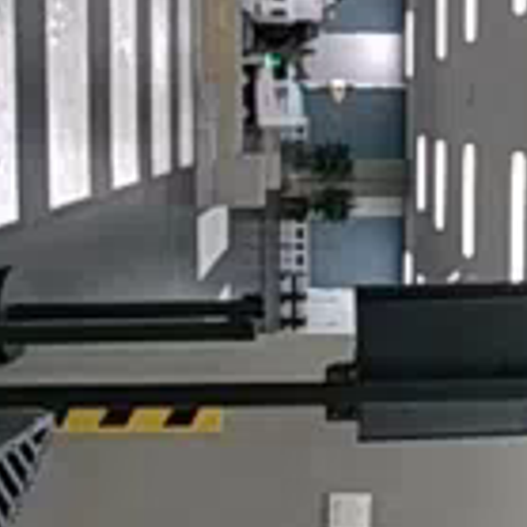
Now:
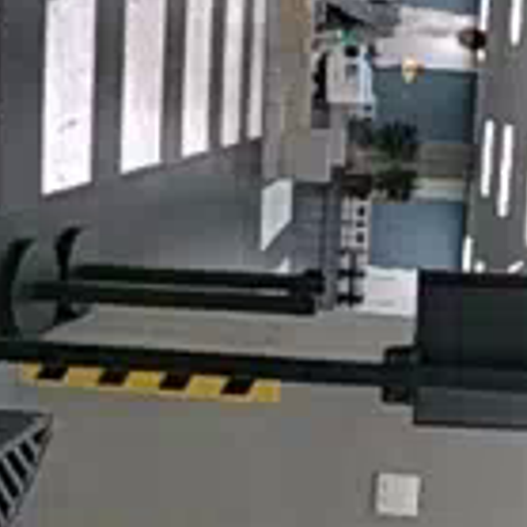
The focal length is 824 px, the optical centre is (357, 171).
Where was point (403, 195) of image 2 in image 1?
[340, 215]
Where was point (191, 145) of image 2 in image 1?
[121, 177]
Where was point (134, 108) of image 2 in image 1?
[60, 142]
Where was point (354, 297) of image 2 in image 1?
[297, 320]
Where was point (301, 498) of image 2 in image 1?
[252, 526]
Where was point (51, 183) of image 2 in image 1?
out of view
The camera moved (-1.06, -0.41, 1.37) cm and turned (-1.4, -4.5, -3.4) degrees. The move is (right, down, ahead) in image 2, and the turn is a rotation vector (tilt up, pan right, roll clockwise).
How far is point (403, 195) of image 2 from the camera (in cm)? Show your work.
Same point in image 1: (340, 215)
Lens distortion: small
Corrected for the turn = (340, 215) rotated by (1.4, 4.5, 3.4) degrees = (403, 196)
Parallax in y = 196 - 195 = 1 px, too small to triangulate
Depth by eye ~ 1155.6 cm
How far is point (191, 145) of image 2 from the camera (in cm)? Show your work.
Same point in image 1: (121, 177)
Lens distortion: small
Corrected for the turn = (121, 177) rotated by (1.4, 4.5, 3.4) degrees = (190, 145)
Parallax in x = 190 - 191 = -1 px, too small to triangulate
Depth by eye ~ 437.8 cm
